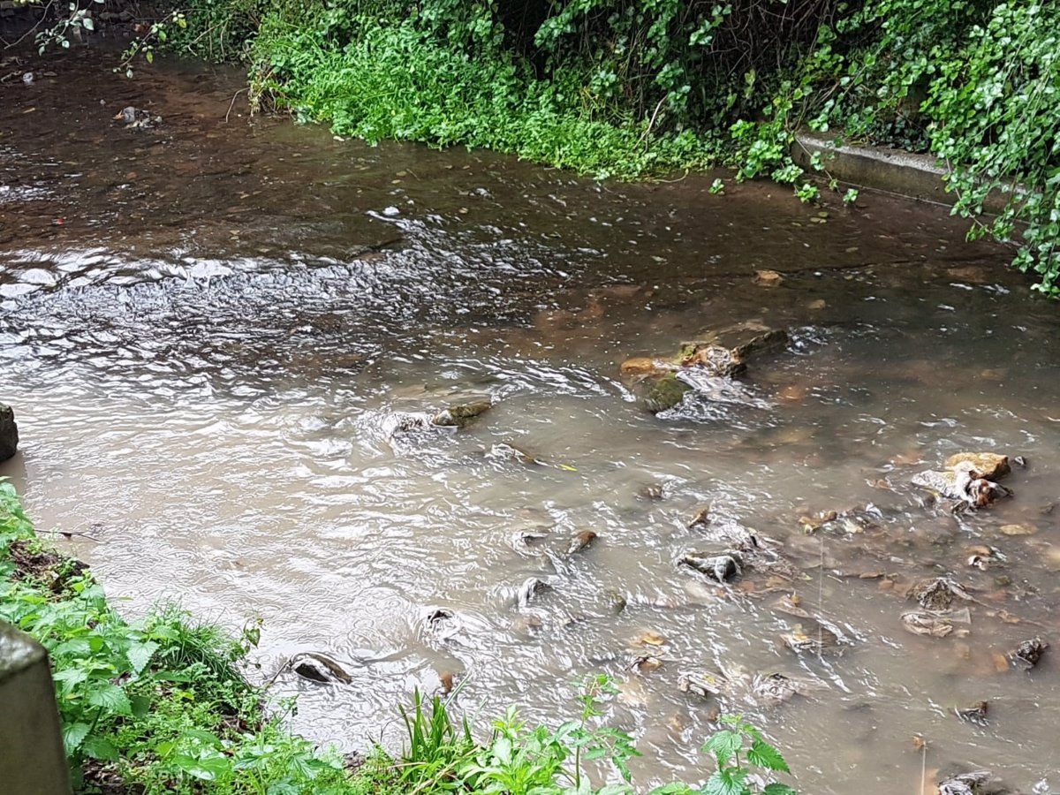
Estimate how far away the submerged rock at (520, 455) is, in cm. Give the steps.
Endpoints: (487, 450), (546, 464)
Physical span ≈ 27.9 cm
Span in the image = √((546 − 487)² + (464 − 450)²) = 61 px
Focal length ≈ 950 px
Distance = focal length × physical span ÷ span in the image = 950 × 27.9 ÷ 61 = 434.5 cm
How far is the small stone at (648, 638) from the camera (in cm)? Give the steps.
Endpoints: (633, 638), (666, 640)
Physical span ≈ 11.5 cm
Span in the image = √((666 − 633)² + (640 − 638)²) = 33 px
Distance = focal length × physical span ÷ span in the image = 950 × 11.5 ÷ 33 = 331.1 cm
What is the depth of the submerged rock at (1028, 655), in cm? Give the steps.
Endpoints: (1015, 665), (1045, 640)
Physical span ≈ 13.1 cm
Span in the image = √((1045 − 1015)² + (665 − 640)²) = 39 px
Distance = focal length × physical span ÷ span in the image = 950 × 13.1 ÷ 39 = 319.1 cm
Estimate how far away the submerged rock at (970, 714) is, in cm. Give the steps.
Endpoints: (955, 713), (989, 702)
Physical span ≈ 11.2 cm
Span in the image = √((989 − 955)² + (713 − 702)²) = 36 px
Distance = focal length × physical span ÷ span in the image = 950 × 11.2 ÷ 36 = 295.6 cm
